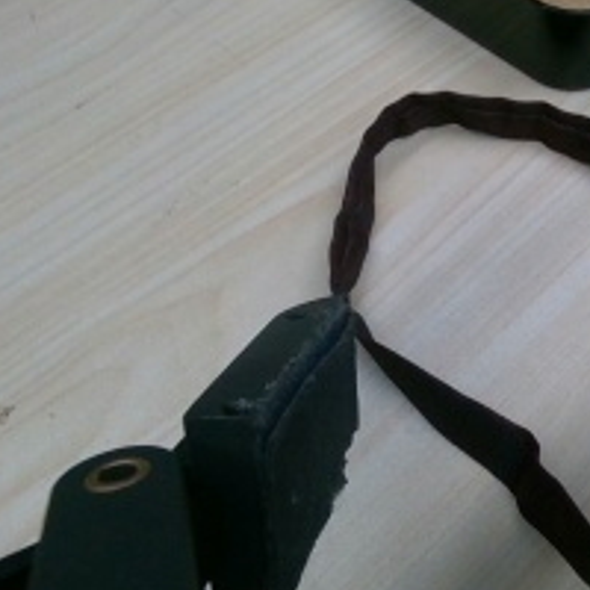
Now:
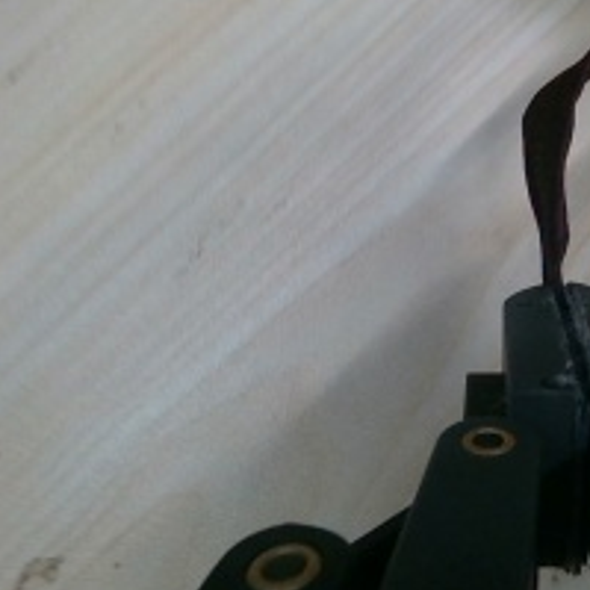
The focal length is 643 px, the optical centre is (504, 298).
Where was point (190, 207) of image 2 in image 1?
[172, 183]
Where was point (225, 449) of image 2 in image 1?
[154, 339]
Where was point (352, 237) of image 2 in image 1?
[279, 204]
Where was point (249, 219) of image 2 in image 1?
[210, 191]
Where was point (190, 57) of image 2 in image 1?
[196, 96]
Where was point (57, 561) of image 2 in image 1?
[10, 410]
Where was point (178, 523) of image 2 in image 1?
[105, 389]
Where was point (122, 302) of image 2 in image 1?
[110, 239]
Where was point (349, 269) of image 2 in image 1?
[272, 225]
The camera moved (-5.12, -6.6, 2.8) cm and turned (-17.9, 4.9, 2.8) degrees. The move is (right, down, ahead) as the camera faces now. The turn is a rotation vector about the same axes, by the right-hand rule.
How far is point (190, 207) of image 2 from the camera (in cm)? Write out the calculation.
In image 1: (172, 183)
Lens distortion: small
Corrected for the turn = (172, 183) rotated by (17.9, -4.9, -2.8) degrees = (43, -36)
Parallax in y = -36 - 207 = -243 px
Pixels from centre = -36 - 298 = -334 px
Depth = (focal length * move down - pixels from centre * move ahead) / parallax = (643 * (-6.6) - (-334) * 2.8) / (-243) = (-4243.8 - (-935.2)) / (-243) = -3308.6 / (-243) = 13.6 cm
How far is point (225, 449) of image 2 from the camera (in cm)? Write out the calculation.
In image 1: (154, 339)
Lens distortion: small
Corrected for the turn = (154, 339) rotated by (17.9, -4.9, -2.8) degrees = (66, 152)
Parallax in y = 152 - 449 = -297 px
Pixels from centre = 152 - 298 = -146 px
Depth = (focal length * move down - pixels from centre * move ahead) / parallax = (643 * (-6.6) - (-146) * 2.8) / (-297) = (-4243.8 - (-408.8)) / (-297) = -3835 / (-297) = 12.9 cm
